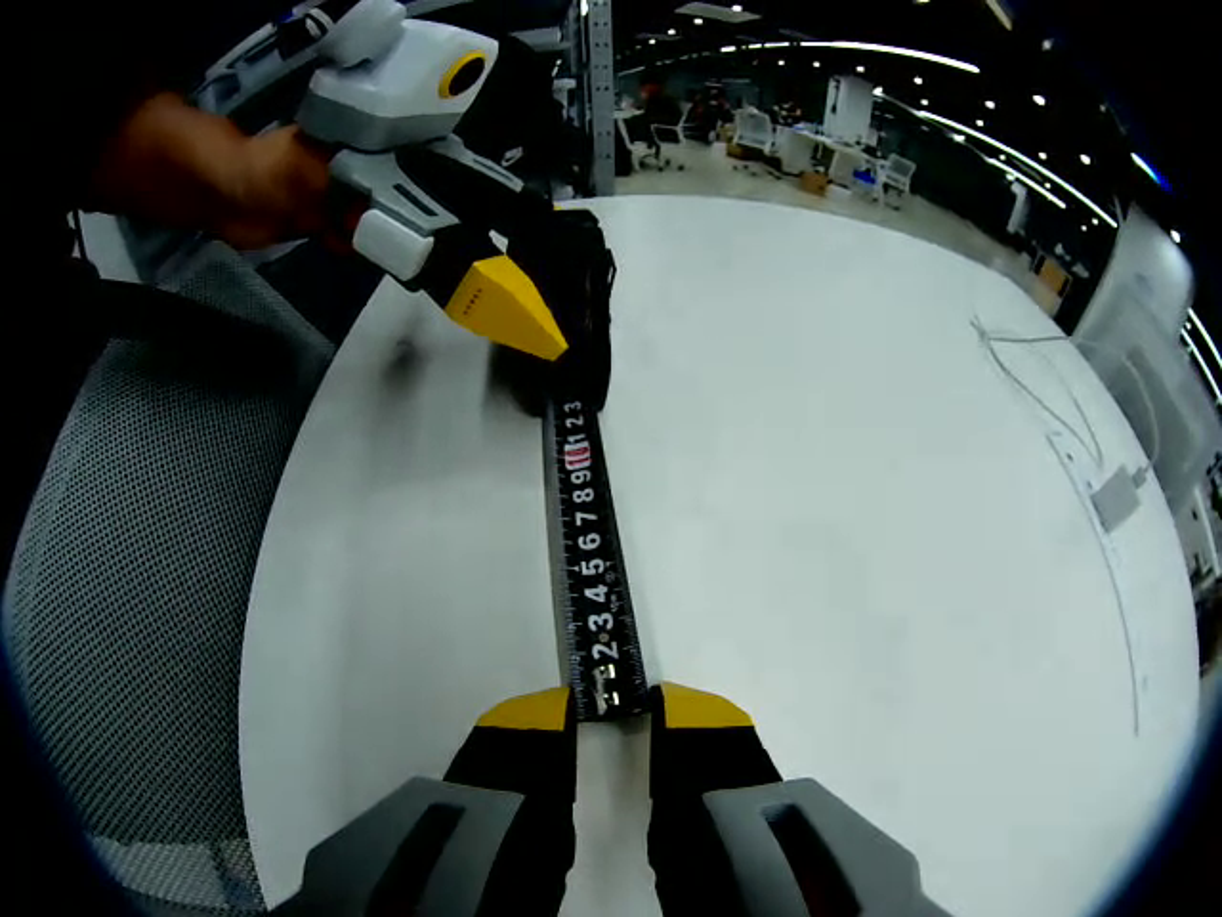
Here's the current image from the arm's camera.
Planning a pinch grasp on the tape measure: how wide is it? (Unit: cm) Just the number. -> 2.3
